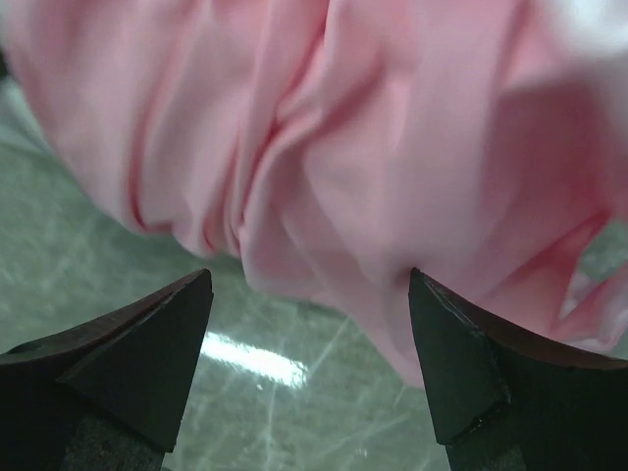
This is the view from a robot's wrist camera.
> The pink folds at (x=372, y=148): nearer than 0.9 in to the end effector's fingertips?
Nope
